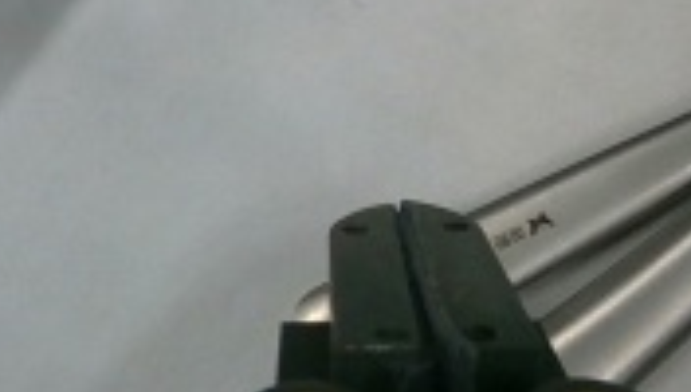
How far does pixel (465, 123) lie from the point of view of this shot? Around 12.5 cm.
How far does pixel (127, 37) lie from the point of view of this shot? Around 12.7 cm.
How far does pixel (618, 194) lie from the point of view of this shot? Around 12.0 cm.
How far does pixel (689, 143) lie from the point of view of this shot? Around 12.3 cm.
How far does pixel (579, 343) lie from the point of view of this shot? Around 11.4 cm.
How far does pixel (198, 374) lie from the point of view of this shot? Around 11.3 cm.
